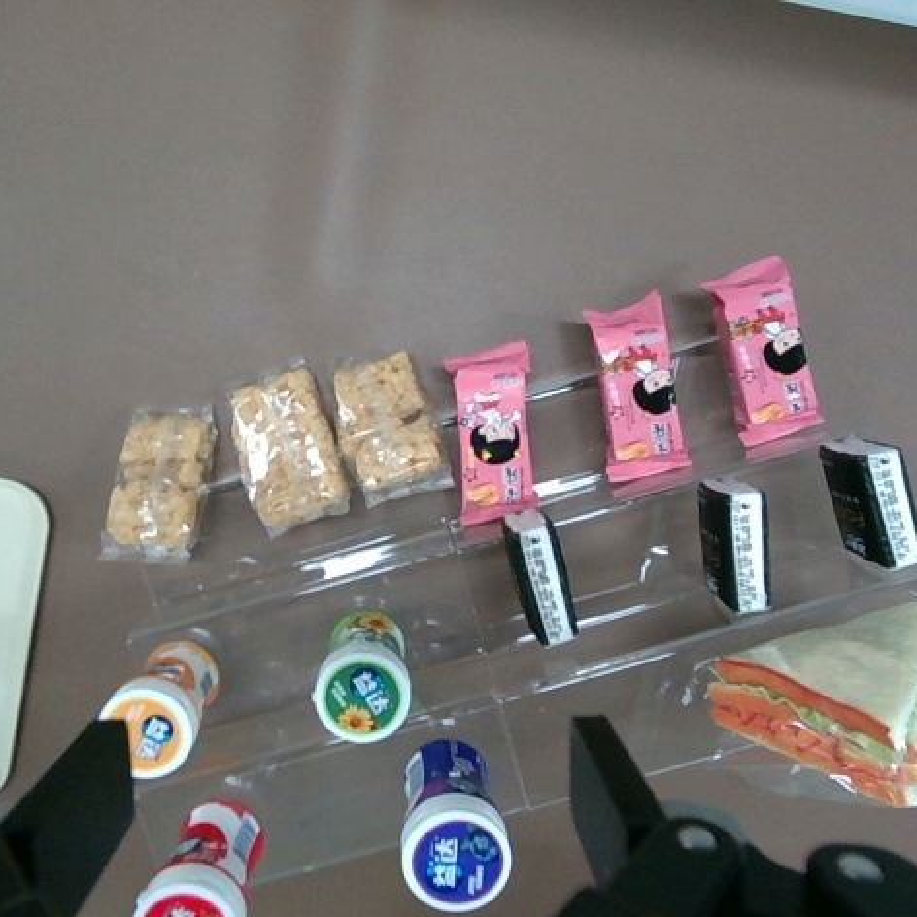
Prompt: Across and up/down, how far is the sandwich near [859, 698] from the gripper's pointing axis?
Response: 231 millimeters to the right / 86 millimeters down

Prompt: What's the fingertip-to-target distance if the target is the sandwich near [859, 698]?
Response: 318 millimeters

